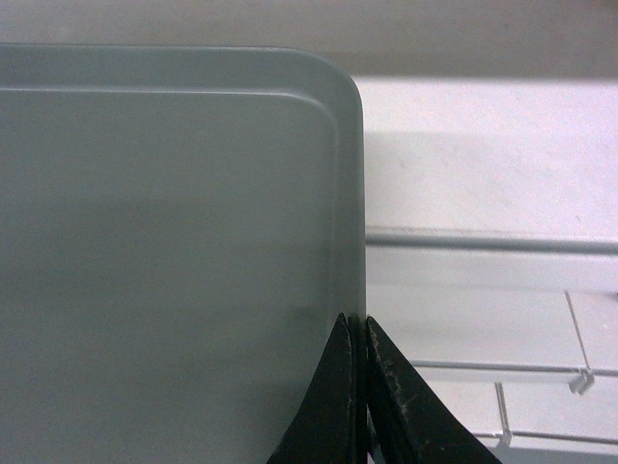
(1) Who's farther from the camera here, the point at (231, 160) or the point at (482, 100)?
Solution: The point at (482, 100).
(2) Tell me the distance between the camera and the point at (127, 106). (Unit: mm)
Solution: About 156 millimeters.
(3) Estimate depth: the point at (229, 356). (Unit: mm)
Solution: About 104 millimeters.
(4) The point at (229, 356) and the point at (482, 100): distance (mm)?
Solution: About 257 millimeters.
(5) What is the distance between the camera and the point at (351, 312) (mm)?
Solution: About 101 millimeters.
